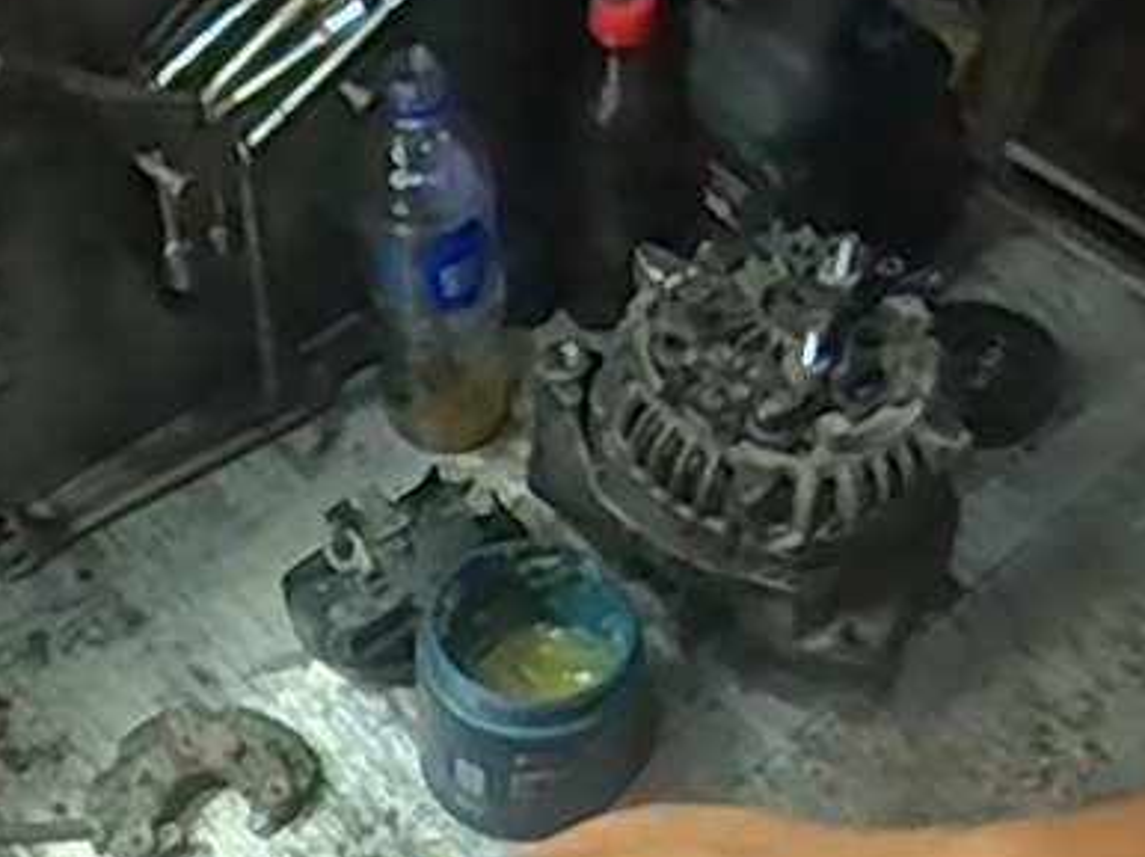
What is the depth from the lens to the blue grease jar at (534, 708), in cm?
75.2
